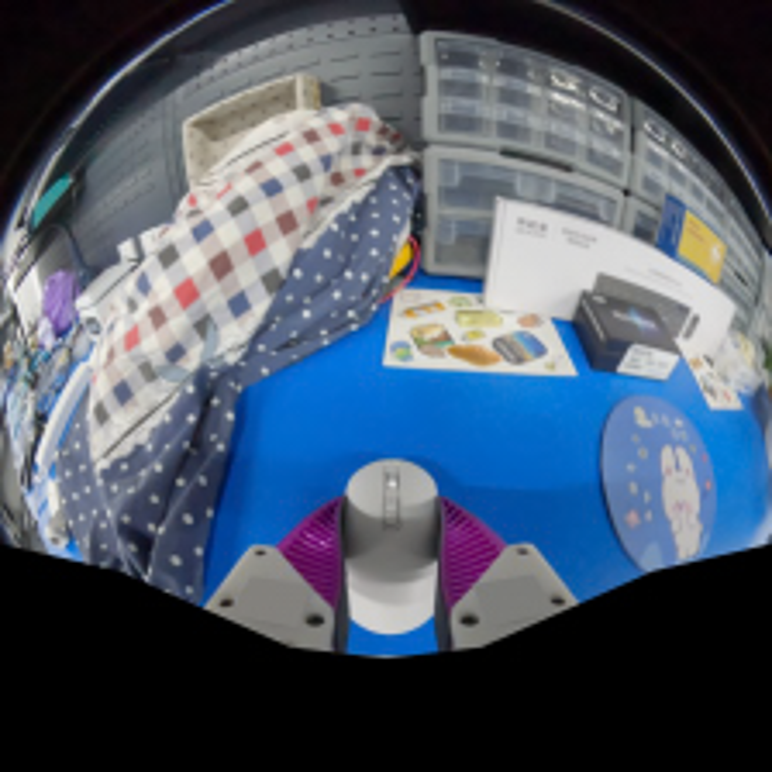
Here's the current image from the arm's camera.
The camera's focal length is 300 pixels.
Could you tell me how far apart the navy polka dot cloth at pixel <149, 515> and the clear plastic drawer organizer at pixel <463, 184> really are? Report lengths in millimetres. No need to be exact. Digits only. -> 462
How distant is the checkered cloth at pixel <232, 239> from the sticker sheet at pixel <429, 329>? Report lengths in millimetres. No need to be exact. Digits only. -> 224
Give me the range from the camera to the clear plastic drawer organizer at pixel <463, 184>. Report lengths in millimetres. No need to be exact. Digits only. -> 298
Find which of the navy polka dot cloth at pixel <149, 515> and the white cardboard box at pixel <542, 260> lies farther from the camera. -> white cardboard box
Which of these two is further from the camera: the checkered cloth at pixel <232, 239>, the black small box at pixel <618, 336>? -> black small box
